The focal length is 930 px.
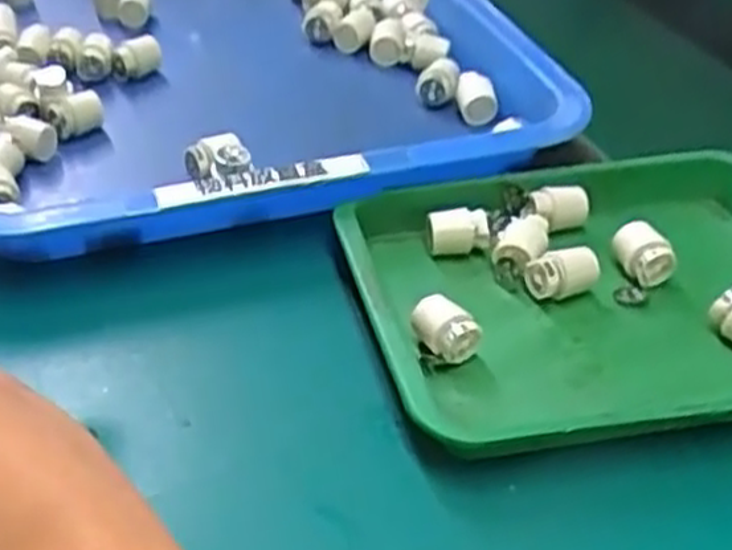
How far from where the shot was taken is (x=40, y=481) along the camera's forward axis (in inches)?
9.65

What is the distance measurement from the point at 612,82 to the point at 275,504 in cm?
136.4

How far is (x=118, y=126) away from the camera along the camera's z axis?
556 mm

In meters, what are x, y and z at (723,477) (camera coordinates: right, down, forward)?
(0.136, 0.079, 0.375)

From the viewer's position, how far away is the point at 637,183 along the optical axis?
0.493 meters

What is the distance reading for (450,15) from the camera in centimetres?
61.0

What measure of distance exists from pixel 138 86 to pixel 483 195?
0.226 metres

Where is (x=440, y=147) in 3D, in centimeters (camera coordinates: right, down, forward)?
(3.3, -5.9, 46.1)

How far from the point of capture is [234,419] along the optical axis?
1.218ft

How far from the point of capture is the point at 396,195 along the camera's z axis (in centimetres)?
46.3

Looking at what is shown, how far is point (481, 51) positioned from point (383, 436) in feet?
0.948

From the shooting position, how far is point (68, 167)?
501 mm

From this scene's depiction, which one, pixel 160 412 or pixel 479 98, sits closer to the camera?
pixel 160 412

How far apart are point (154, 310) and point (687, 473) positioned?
23.5 cm

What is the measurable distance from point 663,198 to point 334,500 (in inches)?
9.95

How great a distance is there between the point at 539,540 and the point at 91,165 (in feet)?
1.014

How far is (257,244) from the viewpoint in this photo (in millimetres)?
465

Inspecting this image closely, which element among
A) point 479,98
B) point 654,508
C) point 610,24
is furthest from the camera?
point 610,24

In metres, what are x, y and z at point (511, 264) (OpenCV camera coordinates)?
(0.064, -0.004, 0.440)

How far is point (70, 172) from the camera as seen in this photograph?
1.626 feet

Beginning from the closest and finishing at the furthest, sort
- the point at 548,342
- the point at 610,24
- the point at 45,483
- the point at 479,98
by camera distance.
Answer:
1. the point at 45,483
2. the point at 548,342
3. the point at 479,98
4. the point at 610,24

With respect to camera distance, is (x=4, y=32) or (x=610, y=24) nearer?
(x=4, y=32)

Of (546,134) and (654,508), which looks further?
(546,134)
